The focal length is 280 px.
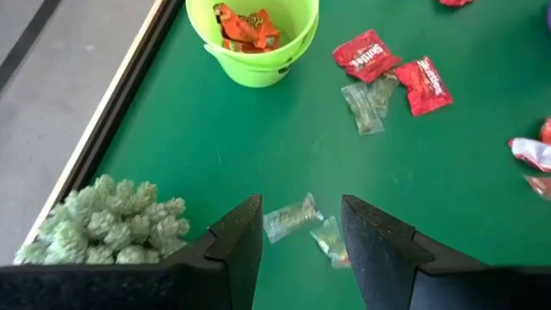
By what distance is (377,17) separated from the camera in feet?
1.44

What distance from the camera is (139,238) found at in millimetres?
257

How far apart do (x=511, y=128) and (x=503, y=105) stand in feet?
0.12

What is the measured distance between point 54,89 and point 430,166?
1.57 metres

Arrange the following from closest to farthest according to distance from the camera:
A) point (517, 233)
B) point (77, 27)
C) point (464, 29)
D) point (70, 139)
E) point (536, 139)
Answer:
point (517, 233)
point (536, 139)
point (464, 29)
point (70, 139)
point (77, 27)

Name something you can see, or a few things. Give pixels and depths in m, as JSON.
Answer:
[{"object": "spiky plant", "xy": [113, 219], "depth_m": 0.245}]

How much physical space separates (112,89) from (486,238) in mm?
562

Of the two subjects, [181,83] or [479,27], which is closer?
[181,83]

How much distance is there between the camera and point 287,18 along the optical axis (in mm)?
388

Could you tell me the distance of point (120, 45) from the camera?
1.32 meters

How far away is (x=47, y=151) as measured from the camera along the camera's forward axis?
4.022 feet

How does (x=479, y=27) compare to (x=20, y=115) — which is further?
(x=20, y=115)

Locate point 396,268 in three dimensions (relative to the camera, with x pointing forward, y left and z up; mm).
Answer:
(67, -29, -27)

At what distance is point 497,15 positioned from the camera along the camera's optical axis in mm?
444

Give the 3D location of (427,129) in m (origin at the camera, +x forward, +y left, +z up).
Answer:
(0.406, -0.218, 0.041)

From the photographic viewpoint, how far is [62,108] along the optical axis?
1264mm

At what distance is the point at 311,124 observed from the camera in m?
0.40

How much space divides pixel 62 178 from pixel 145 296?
432 mm
